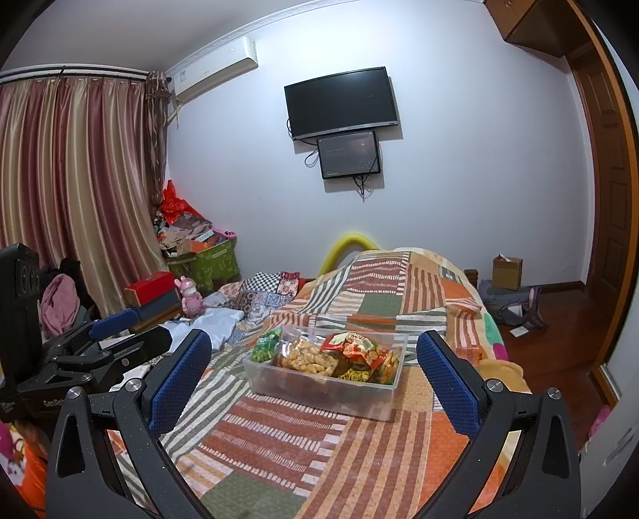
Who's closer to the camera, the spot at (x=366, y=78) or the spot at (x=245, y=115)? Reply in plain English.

From the camera's viewpoint, the closer of the spot at (x=366, y=78) and the spot at (x=245, y=115) is the spot at (x=366, y=78).

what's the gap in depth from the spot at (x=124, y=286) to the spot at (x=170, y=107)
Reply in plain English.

Seen from the camera, the spot at (x=170, y=107) lies further off than the spot at (x=124, y=286) by about 0.32 m.

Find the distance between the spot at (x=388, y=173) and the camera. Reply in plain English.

The picture puts the spot at (x=388, y=173) at a depth of 1.51 m.

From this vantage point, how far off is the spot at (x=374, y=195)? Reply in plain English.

From where the picture was taken, the spot at (x=374, y=195) is about 1.59 m away.

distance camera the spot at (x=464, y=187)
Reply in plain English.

The camera is separated from the spot at (x=464, y=187) by 1.37 m.

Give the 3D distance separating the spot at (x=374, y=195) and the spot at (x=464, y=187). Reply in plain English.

The direct distance between the spot at (x=374, y=195) and the spot at (x=464, y=187) works out to 0.64 m.

